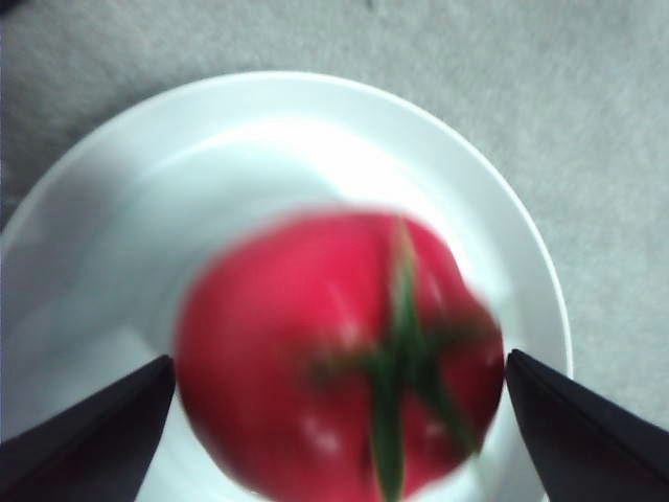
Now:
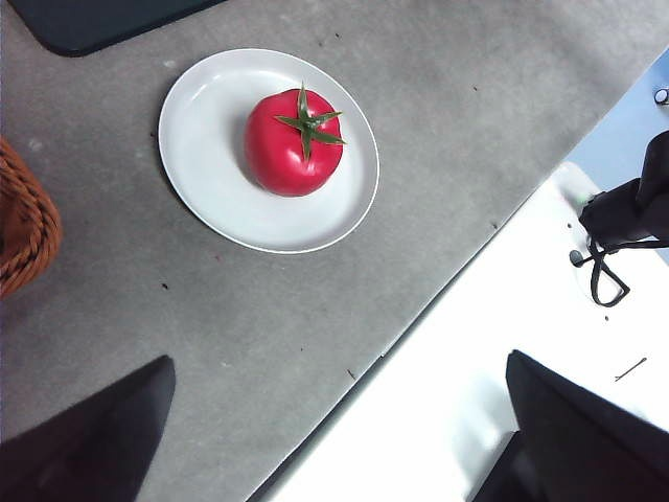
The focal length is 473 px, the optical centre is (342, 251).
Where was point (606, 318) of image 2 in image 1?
out of view
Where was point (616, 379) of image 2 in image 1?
out of view
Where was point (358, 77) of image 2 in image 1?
[466, 70]
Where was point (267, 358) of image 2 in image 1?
out of view
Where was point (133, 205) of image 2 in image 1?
out of view
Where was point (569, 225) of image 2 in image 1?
out of view
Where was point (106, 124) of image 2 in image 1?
out of view
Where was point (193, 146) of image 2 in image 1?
hidden
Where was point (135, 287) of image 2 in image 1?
out of view
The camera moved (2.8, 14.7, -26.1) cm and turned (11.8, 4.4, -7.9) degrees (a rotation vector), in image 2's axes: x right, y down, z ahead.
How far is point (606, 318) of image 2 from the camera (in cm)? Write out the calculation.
Match in image 1: out of view, so can't triangulate
Estimated depth ~ 50.8 cm
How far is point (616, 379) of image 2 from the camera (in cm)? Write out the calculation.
Match in image 1: out of view, so can't triangulate
Estimated depth ~ 48.6 cm
